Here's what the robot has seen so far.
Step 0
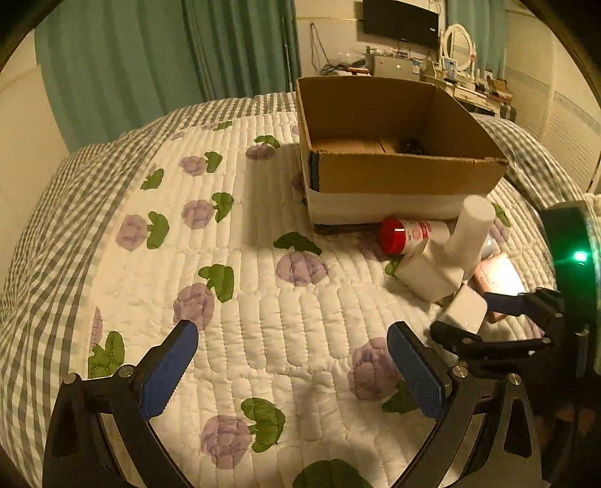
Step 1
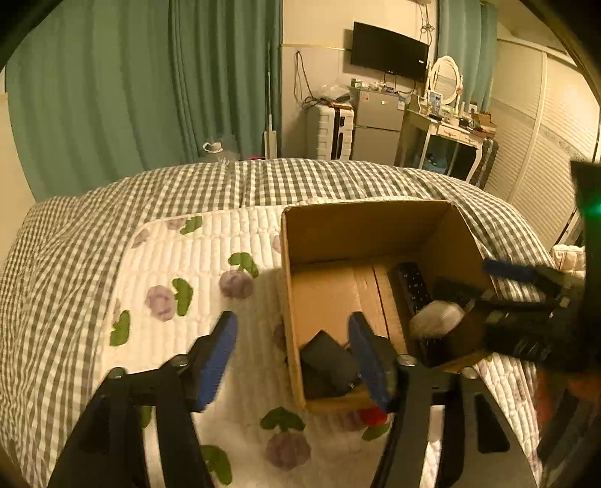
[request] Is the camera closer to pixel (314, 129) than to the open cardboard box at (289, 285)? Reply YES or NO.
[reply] NO.
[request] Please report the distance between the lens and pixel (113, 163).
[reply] 85.0 centimeters.
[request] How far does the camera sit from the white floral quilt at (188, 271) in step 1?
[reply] 28.6 centimeters.
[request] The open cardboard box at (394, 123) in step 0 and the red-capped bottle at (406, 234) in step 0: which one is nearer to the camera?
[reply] The red-capped bottle.
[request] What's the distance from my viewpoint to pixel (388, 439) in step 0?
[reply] 10.7 centimeters.
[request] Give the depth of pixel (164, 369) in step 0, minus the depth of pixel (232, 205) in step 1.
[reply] -30.6 centimeters.
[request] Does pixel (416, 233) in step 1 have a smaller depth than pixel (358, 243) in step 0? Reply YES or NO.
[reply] NO.
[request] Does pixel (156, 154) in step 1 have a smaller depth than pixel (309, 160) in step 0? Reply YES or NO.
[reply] NO.
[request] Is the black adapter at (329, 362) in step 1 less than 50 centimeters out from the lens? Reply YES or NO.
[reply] YES.
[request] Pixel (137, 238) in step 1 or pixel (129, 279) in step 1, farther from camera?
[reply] Pixel (137, 238) in step 1.
